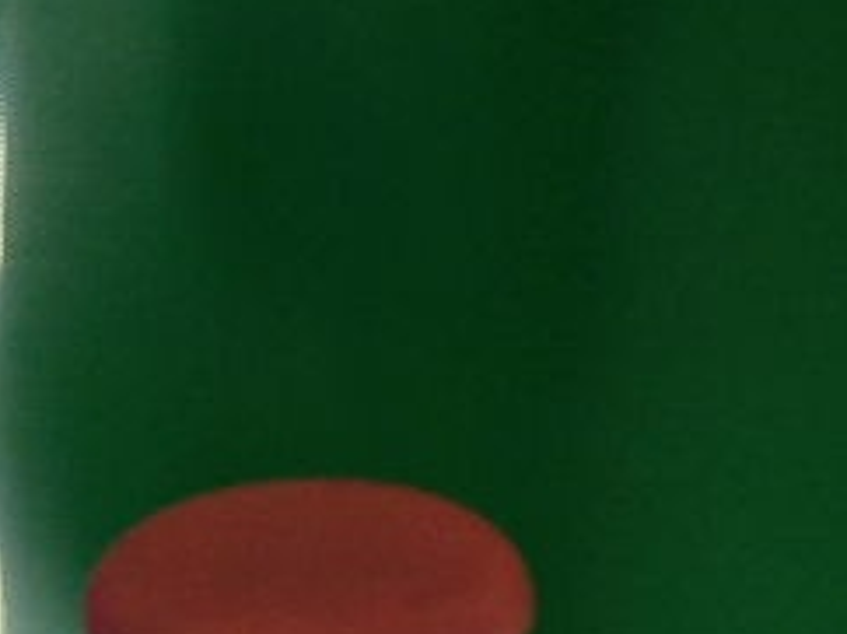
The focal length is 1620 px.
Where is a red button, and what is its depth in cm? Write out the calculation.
Location: (302, 611)
Edges: (89, 612), (530, 612)
Apparent size = 530 - 89 = 441 px
Actual size ≈ 4.0 cm
Depth = focal length · actual size / apparent size = 1620 · 4.0 / 441 = 14.7 cm
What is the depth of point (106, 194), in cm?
27.2
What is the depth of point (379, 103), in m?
0.270
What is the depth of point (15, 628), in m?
0.282
